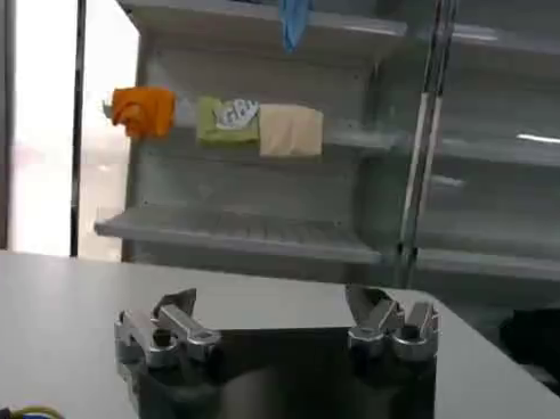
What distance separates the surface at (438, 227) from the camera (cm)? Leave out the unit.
152.8
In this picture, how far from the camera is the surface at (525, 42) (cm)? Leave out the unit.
109.1
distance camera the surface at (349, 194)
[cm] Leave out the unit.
154.8
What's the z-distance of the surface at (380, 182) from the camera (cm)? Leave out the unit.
132.2
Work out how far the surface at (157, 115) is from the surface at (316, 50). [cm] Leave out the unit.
64.0
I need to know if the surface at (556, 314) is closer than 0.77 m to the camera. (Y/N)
N.
